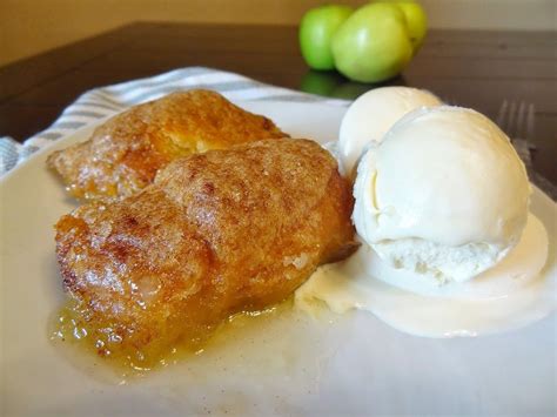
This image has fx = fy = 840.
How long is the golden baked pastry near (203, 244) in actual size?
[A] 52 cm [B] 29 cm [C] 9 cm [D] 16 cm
C
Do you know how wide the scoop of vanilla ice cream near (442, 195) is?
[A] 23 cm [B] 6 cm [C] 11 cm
B
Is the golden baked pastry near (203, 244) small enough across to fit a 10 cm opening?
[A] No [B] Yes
B
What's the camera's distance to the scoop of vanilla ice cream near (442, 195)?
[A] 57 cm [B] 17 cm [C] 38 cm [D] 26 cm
D
